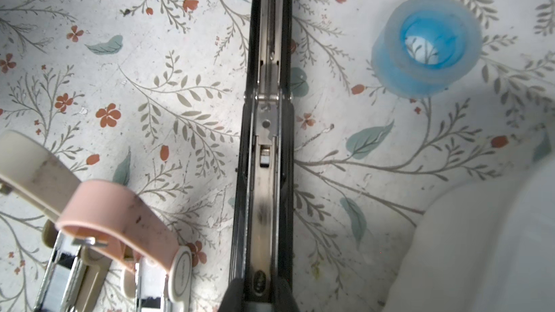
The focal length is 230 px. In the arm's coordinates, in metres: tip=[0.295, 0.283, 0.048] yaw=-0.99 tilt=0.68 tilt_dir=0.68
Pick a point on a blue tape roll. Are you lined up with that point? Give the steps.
Blue tape roll: pixel (431, 22)
Spot straight below the gripper: (256, 291)
Error right in the image ≈ 0.101 m
Error up in the image ≈ 0.131 m
Image right, in the arm's axes = (cos(yaw), sin(yaw)) = (cos(-0.99), sin(-0.99)) = (0.549, -0.836)
Image up, in the arm's axes = (-sin(yaw), cos(yaw)) = (0.836, 0.549)
Move = error right * image right + error up * image up = 0.101 * (0.549, -0.836) + 0.131 * (0.836, 0.549) = (0.165, -0.013) m
Goal = tip + move = (0.295, 0.283) + (0.165, -0.013) = (0.460, 0.270) m
Length of the move = sqrt(0.165^2 + (-0.013)^2) = 0.166 m
Lined up (within 0.02 m)? 0.166 >= 0.02, so no
